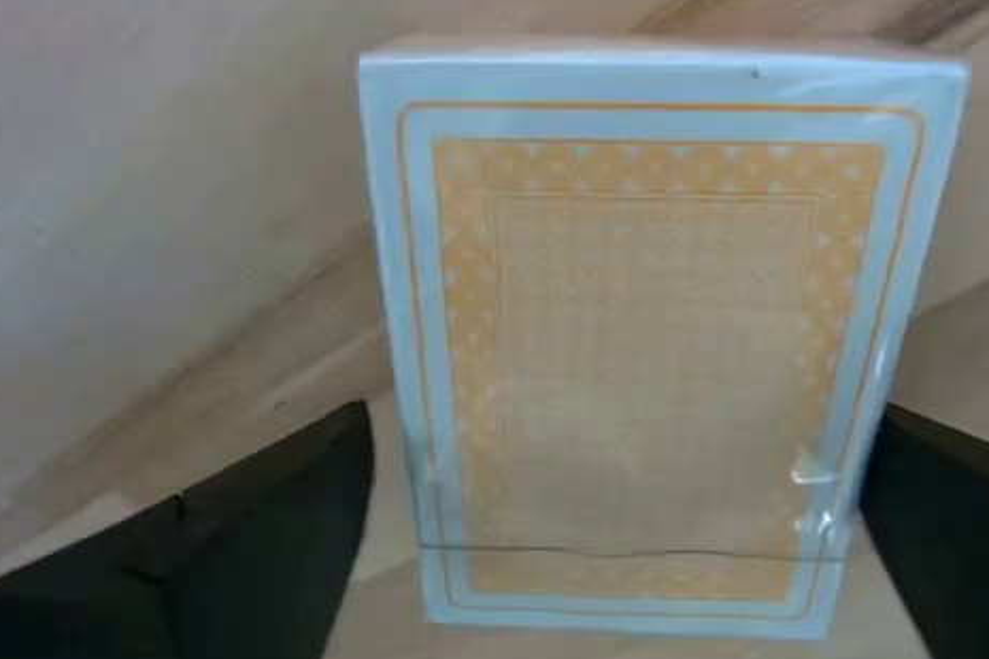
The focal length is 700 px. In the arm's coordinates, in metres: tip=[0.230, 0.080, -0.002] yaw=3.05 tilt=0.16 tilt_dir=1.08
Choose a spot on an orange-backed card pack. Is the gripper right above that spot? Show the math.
Orange-backed card pack: at (647, 326)
Spot straight below the gripper: (629, 438)
Offset right in the picture ≈ 0.000 m
Offset up in the picture ≈ 0.028 m
Picture right, in the arm's axes = (cos(yaw), sin(yaw)) = (cos(3.05), sin(3.05)) = (-0.996, 0.091)
Picture up, in the arm's axes = (-sin(yaw), cos(yaw)) = (-0.091, -0.996)
Move = offset right × picture right + offset up × picture up = 0.000 × (-0.996, 0.091) + 0.028 × (-0.091, -0.996) = (-0.003, -0.028) m
Target = tip + move = (0.230, 0.080) + (-0.003, -0.028) = (0.227, 0.052) m
Distance to move = √((-0.003)² + (-0.028)²) = 0.028 m
Lined up (within 0.02 m)? 0.028 ≥ 0.02, so no
